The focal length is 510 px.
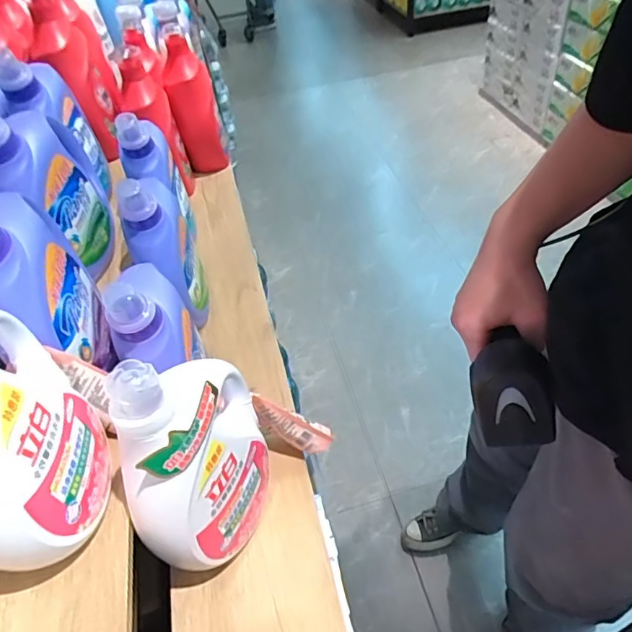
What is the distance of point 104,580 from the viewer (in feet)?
1.78

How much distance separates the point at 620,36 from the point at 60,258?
622 mm

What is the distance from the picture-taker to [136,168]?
1.05 metres

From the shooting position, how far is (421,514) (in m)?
1.39

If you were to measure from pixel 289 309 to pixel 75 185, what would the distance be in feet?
4.55

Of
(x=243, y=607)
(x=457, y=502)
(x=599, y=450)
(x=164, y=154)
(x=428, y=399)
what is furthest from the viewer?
(x=428, y=399)

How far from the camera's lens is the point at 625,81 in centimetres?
38.9

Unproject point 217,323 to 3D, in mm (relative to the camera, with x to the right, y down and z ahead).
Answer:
(-191, 17, 1015)

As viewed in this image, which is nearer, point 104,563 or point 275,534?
point 104,563

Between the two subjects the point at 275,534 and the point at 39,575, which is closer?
the point at 39,575

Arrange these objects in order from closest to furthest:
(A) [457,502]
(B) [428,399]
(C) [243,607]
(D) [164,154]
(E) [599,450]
(E) [599,450], (C) [243,607], (D) [164,154], (A) [457,502], (B) [428,399]

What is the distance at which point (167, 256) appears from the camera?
0.89 metres

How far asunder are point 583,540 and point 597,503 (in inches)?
2.73

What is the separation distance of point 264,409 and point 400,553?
91.2cm

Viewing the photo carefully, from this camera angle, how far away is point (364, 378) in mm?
1895

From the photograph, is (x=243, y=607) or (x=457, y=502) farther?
(x=457, y=502)

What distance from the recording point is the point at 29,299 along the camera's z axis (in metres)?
0.59

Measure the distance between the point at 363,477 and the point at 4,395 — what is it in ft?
4.16

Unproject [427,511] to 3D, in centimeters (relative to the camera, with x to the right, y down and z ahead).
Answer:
(32.0, 55.8, 140.9)

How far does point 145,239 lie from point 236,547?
497 millimetres

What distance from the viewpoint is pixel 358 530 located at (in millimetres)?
1441

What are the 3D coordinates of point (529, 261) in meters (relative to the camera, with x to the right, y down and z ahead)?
(0.194, -0.049, 0.450)

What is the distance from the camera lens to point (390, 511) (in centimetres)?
147.8
